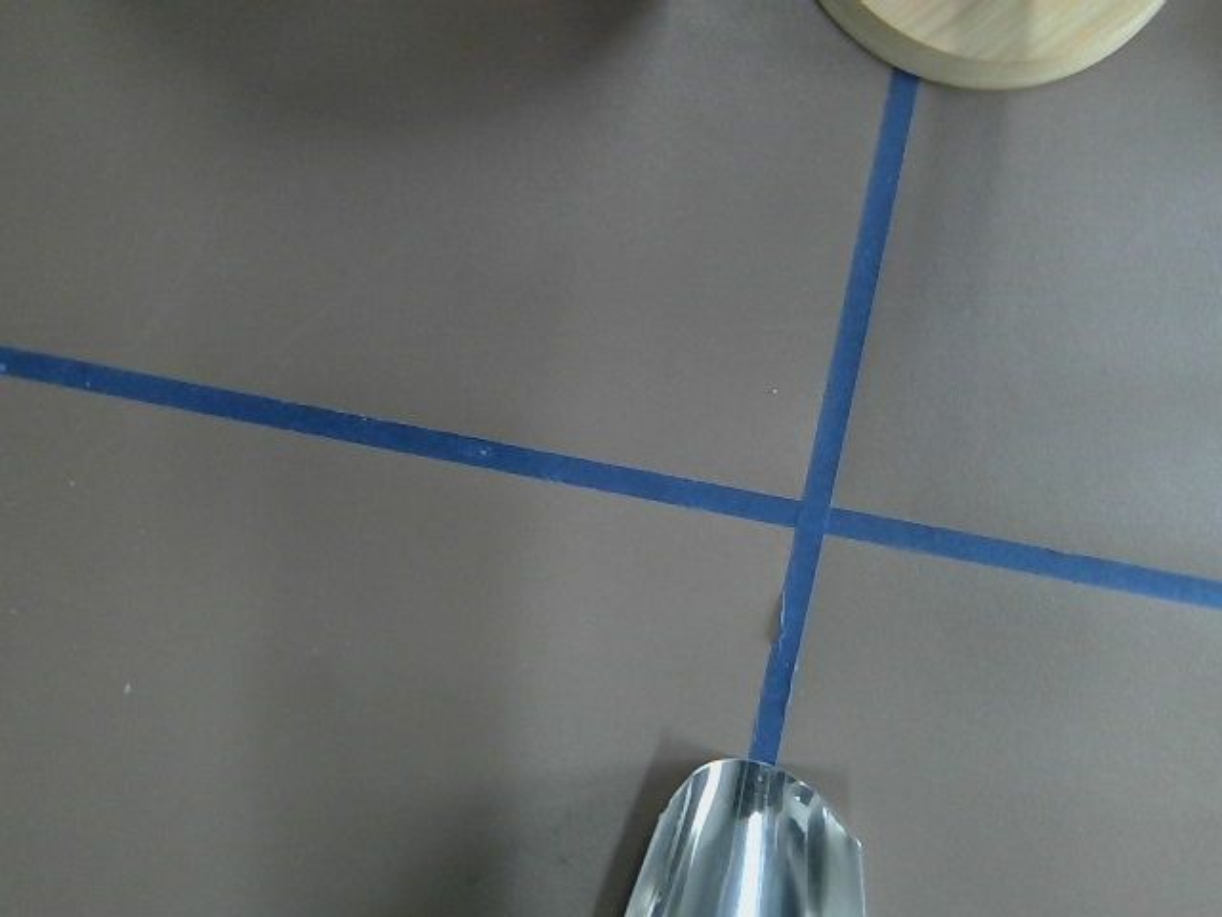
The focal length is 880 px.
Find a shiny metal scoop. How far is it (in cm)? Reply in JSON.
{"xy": [749, 845], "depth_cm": 30.2}
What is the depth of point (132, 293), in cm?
30.8
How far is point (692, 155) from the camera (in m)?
0.311
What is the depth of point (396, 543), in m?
0.313
